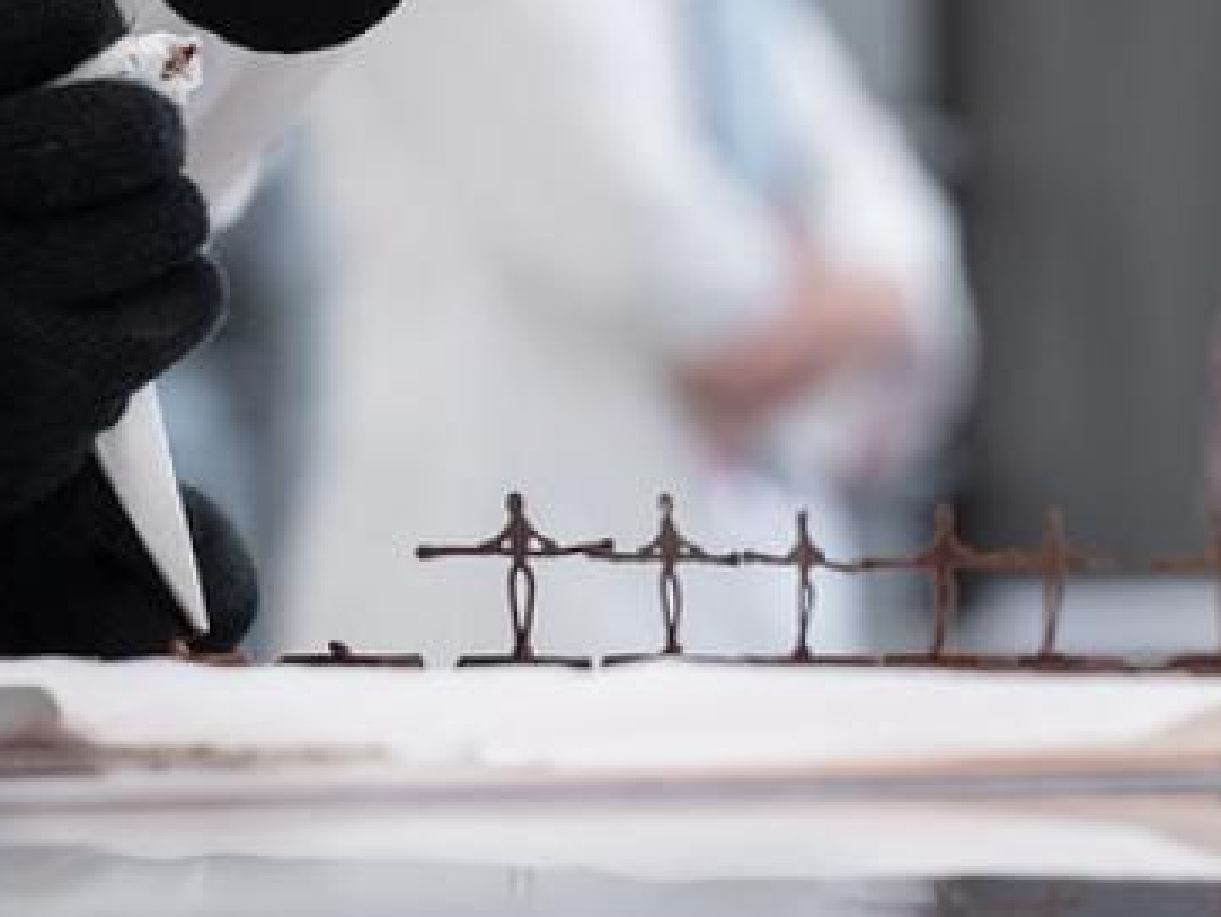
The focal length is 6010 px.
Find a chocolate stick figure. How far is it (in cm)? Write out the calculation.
Position in the image: (519, 566)
Opposite edges: (495, 532), (536, 658)
Span in the image = sqrt((536 - 495)^2 + (658 - 532)^2) = 133 px
Physical span: about 2.6 cm
Depth = focal length * physical span / span in the image = 6010 * 2.6 / 133 = 117.5 cm
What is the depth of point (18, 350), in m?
1.138
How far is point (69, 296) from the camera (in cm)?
113.8
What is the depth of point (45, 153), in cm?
112.7
